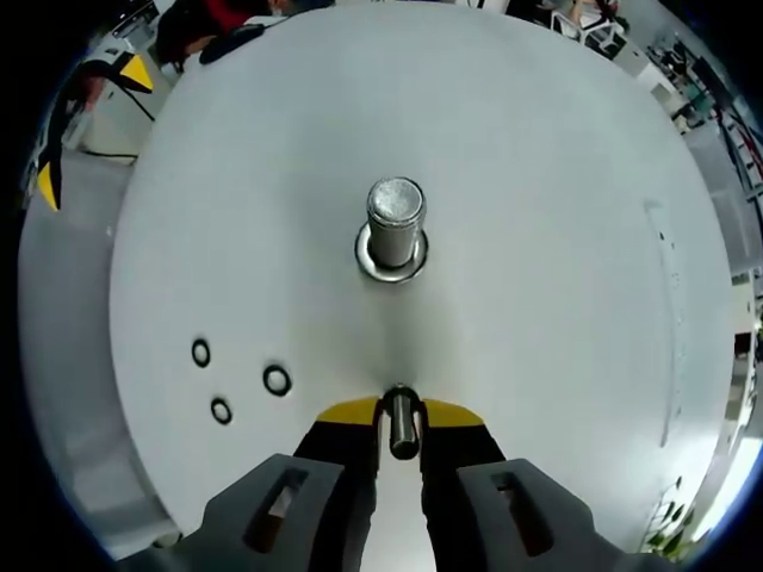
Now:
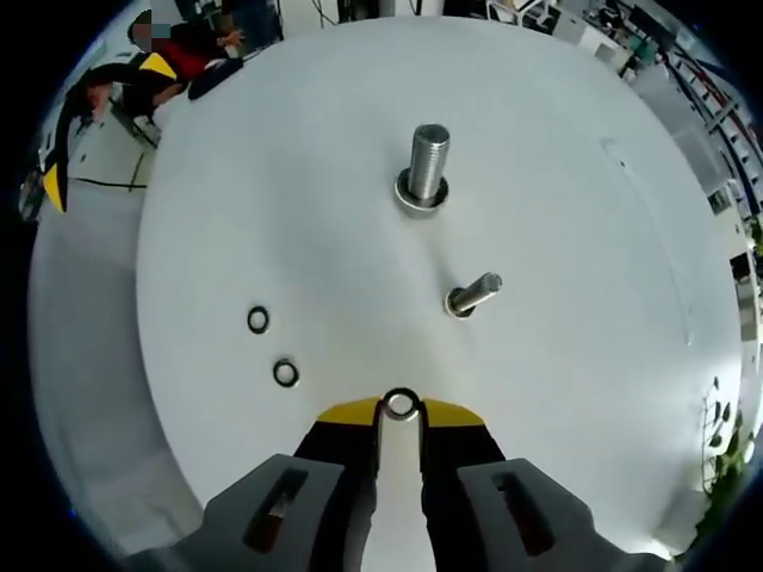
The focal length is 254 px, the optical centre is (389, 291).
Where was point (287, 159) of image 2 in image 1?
[260, 164]
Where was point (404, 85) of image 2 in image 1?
[427, 84]
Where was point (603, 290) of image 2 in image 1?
[590, 398]
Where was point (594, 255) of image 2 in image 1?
[595, 357]
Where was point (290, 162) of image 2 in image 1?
[261, 169]
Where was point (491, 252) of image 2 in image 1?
[467, 342]
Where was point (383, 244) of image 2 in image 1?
[336, 307]
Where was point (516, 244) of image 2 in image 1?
[503, 336]
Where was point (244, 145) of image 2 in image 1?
[226, 136]
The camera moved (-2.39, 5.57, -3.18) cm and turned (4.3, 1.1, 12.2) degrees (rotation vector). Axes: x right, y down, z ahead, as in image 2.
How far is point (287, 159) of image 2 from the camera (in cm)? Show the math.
Match in image 1: (260, 164)
Lens distortion: too large to triangulate
Estimated depth: about 18.4 cm
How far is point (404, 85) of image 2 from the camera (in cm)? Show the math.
Match in image 1: (427, 84)
Lens distortion: too large to triangulate
Estimated depth: about 20.7 cm
